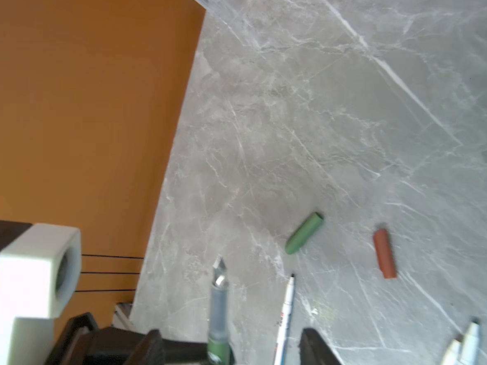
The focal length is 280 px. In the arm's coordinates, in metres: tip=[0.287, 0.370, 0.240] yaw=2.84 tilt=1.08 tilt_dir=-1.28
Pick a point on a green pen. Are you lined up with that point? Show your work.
Green pen: at (217, 323)
Going straight down, the gripper lands at: (416, 310)
Gap right in the image ≈ -0.039 m
Gap up in the image ≈ 0.001 m
Image right, in the arm's axes = (cos(yaw), sin(yaw)) = (cos(2.84), sin(2.84)) = (-0.955, 0.297)
Image up, in the arm's axes = (-sin(yaw), cos(yaw)) = (-0.297, -0.955)
Move = gap right × image right + gap up × image up = -0.039 × (-0.955, 0.297) + 0.001 × (-0.297, -0.955) = (0.037, -0.013) m
Goal = tip + move = (0.287, 0.370) + (0.037, -0.013) = (0.324, 0.357) m
Length of the move = √(0.037² + (-0.013)²) = 0.039 m
Lined up (within 0.02 m)? 0.039 ≥ 0.02, so no
